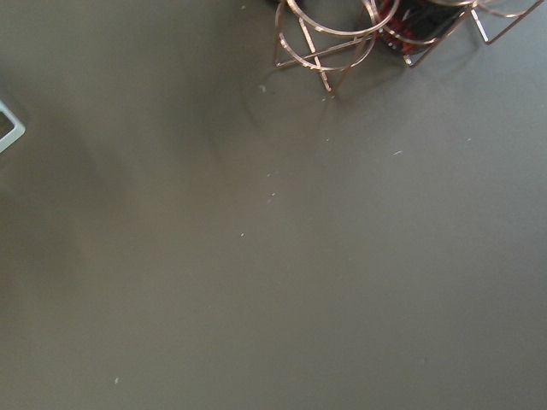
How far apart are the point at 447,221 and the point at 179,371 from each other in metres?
0.290

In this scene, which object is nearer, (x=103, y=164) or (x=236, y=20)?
(x=103, y=164)

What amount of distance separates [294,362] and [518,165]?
299mm

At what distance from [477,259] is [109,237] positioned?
35.2 centimetres

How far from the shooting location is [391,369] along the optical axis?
1.221 ft

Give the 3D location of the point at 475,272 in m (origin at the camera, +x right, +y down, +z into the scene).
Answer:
(0.198, 0.064, 0.390)

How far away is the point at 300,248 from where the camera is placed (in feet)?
1.237

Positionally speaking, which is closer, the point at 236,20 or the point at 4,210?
the point at 4,210

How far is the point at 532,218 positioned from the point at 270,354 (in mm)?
295

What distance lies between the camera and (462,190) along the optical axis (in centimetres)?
39.8

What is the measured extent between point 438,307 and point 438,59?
0.252 m

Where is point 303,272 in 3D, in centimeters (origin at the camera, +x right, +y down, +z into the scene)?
(2.8, 6.2, 37.5)

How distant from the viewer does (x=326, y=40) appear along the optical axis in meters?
0.401

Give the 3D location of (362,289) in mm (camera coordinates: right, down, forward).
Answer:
(84, 78, 378)

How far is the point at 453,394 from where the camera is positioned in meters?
0.375

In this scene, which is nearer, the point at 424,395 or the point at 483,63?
the point at 424,395

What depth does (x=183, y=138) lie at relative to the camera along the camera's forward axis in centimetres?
37.8

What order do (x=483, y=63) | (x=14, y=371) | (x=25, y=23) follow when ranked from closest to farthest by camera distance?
(x=14, y=371) → (x=25, y=23) → (x=483, y=63)

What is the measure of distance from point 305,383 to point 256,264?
117 millimetres

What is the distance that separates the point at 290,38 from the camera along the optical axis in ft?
1.306

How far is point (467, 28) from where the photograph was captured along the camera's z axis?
41.7cm

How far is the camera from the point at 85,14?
383mm

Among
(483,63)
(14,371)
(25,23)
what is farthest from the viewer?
(483,63)
